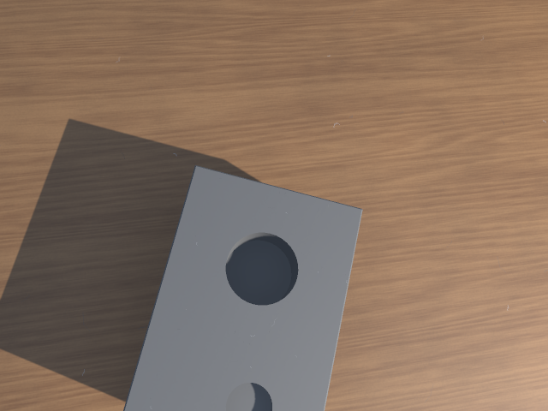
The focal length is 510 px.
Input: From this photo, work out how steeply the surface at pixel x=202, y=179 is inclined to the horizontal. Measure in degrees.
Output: 0 deg.
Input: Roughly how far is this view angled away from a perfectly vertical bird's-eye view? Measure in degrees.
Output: 16 deg.
